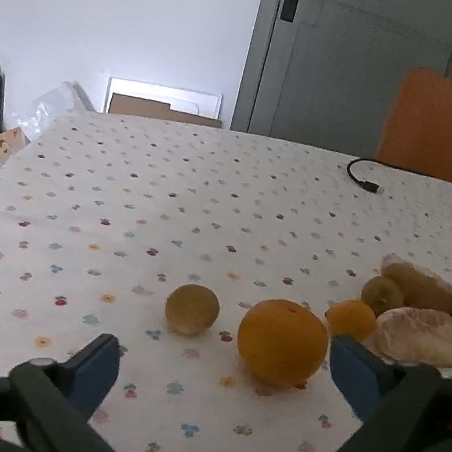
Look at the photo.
between the orange at pixel (281, 339) and the small fruit at pixel (191, 308), the smaller one irl is the small fruit.
from the camera's view, the small fruit at pixel (191, 308) is, relative to the orange at pixel (281, 339), on the left.
